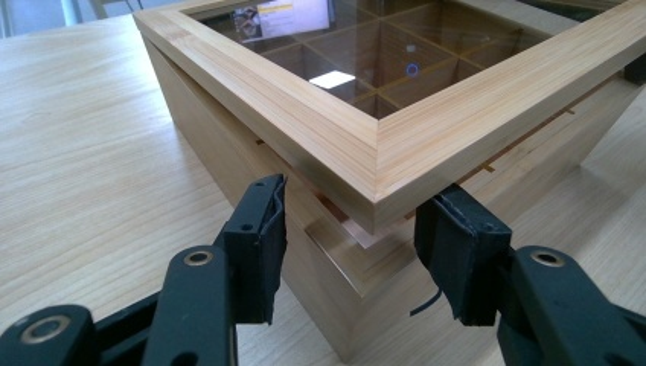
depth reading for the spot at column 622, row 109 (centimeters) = 19.6
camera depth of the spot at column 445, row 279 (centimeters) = 8.0
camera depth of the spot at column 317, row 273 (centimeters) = 11.0
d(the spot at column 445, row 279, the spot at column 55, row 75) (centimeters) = 39.9
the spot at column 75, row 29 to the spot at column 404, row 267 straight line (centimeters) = 48.6
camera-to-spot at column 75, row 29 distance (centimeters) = 39.3
